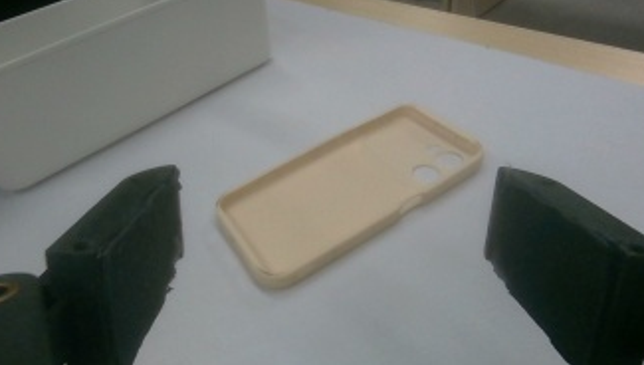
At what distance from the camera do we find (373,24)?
46.3 centimetres

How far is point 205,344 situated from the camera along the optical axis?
217 millimetres

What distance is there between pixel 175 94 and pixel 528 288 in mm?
331

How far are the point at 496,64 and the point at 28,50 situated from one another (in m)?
0.400

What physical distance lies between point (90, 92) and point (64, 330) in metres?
0.295

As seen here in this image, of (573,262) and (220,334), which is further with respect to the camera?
(220,334)

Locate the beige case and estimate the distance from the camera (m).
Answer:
[353, 193], 0.280 m

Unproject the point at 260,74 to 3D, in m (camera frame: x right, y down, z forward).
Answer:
(-0.060, -0.104, 0.409)

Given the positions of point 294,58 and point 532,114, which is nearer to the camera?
point 532,114

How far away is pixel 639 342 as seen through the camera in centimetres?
7.3

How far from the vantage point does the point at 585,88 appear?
0.340m

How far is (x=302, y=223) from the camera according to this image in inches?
10.47

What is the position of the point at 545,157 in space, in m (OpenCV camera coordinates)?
(0.146, -0.017, 0.289)

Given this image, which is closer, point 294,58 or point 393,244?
point 393,244

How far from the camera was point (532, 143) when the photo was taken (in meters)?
0.300

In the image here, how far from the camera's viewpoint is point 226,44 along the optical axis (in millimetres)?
372

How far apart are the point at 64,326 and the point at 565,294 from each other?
0.084 m

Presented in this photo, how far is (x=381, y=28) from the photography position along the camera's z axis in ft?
1.486

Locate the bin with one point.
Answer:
(96, 64)
